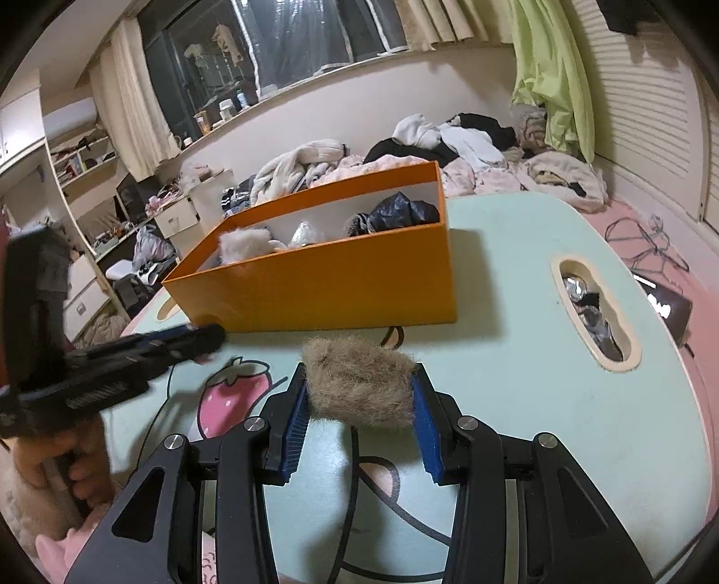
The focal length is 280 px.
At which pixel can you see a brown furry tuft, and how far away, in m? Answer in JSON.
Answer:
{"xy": [360, 387], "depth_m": 0.097}

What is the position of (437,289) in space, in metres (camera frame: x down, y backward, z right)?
(-0.006, -0.142, 0.042)

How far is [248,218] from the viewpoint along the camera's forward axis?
11.07 inches

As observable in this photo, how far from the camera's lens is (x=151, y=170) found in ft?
4.180

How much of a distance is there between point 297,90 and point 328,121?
24.5cm

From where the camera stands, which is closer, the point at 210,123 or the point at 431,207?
the point at 431,207

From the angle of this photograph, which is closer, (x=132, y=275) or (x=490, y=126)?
(x=490, y=126)

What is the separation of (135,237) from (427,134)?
1.785 metres

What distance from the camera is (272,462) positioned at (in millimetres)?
63

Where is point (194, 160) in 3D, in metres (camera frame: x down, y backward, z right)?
(-0.822, -1.262, -0.962)

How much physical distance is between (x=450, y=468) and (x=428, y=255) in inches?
3.79

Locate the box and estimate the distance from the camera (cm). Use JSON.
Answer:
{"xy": [324, 288], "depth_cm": 15.8}

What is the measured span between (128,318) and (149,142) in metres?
1.106

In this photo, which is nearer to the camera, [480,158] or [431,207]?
[431,207]

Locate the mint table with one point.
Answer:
[517,360]

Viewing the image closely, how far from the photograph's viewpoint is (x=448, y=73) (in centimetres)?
80.4

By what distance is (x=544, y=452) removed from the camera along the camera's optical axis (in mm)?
55

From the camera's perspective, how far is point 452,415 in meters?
0.079

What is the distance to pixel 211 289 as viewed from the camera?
181 millimetres

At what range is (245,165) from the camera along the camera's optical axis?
128.8 cm
